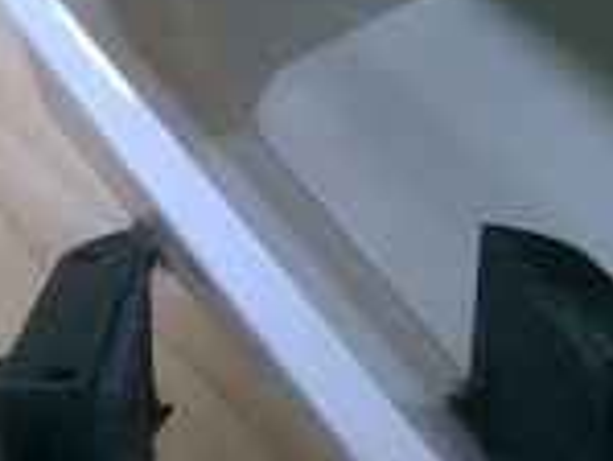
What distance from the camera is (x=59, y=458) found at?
2.75 inches

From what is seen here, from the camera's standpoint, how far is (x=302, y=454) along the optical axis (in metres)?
0.14

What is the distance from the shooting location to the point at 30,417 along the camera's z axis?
0.227 feet

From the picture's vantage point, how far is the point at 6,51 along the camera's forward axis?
181mm
